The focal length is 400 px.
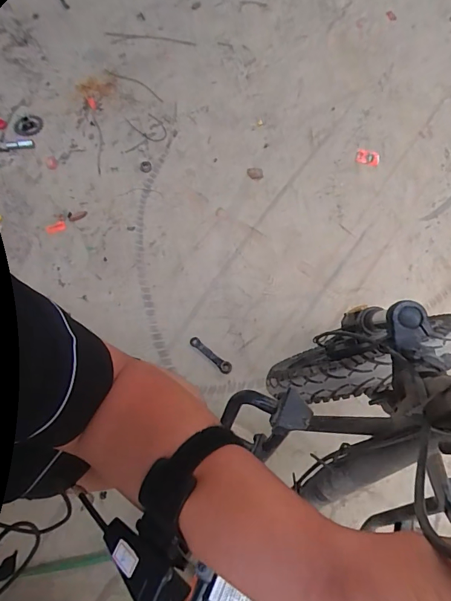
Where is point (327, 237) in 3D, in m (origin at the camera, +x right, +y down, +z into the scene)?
(0.282, -0.172, 1.091)

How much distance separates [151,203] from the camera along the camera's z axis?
3.548 feet

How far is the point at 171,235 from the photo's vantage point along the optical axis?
1.052 m

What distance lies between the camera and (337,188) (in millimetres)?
1141

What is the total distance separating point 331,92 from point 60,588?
1.498m

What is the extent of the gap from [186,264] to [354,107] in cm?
77.7

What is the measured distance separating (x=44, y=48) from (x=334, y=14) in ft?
3.217

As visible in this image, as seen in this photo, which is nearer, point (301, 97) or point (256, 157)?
point (256, 157)

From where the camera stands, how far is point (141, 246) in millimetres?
1045

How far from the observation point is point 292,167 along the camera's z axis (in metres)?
1.157

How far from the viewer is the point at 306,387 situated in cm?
65.0

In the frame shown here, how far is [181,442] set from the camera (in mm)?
290

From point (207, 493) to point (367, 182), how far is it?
108.7 centimetres

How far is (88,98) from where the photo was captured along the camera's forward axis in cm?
117.2

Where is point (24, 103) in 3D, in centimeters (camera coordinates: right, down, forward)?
(-58.0, -56.9, 114.4)

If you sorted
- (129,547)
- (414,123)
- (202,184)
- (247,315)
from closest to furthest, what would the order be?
(129,547), (247,315), (202,184), (414,123)

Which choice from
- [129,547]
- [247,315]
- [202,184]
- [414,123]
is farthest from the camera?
[414,123]

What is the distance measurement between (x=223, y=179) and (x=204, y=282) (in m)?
0.317

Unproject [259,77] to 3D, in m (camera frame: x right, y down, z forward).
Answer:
(0.107, -0.699, 1.240)

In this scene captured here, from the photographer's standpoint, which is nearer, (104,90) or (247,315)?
(247,315)

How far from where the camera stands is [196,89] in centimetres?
120.7

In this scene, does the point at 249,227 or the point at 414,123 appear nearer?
the point at 249,227

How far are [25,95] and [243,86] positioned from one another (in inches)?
25.55
